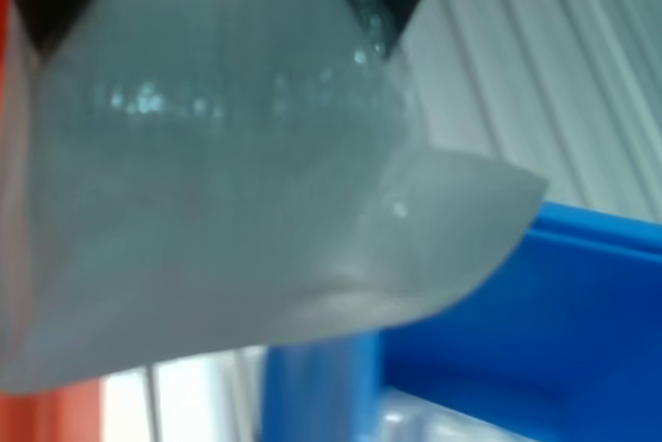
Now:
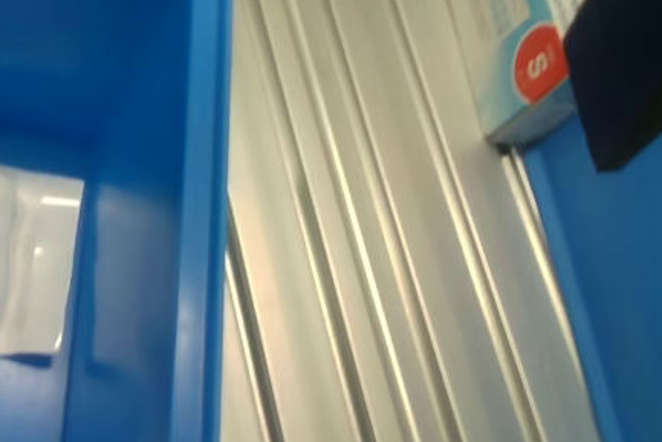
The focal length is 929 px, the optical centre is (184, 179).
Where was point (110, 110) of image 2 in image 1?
[598, 371]
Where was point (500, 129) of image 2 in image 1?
out of view
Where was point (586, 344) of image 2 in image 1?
out of view
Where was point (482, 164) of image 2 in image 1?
out of view
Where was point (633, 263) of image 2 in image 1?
out of view
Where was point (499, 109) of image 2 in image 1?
out of view
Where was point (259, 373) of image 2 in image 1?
out of view
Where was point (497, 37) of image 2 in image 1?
out of view
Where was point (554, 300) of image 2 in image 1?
out of view
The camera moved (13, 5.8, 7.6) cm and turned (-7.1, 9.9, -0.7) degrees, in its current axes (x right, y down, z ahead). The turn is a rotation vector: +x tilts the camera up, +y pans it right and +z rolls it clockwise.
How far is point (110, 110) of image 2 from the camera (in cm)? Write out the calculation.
Match in image 1: (598, 371)
Lens distortion: small
With the camera's turn undone = (598, 371) rotated by (7.1, -9.9, 0.7) degrees = (411, 249)
Parallax in x = 411 − 110 = 301 px
Pixels from centre = 411 − 184 = 227 px
Depth = (focal length × move right − pixels from centre × move ahead) ÷ parallax = (929 × 13 − 227 × 7.6) ÷ 301 = (12077 − 1725.2) ÷ 301 = 10351.8 ÷ 301 = 34.4 cm
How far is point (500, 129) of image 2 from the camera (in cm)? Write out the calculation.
Match in image 1: out of view, so can't triangulate
Depth ≈ 45.4 cm
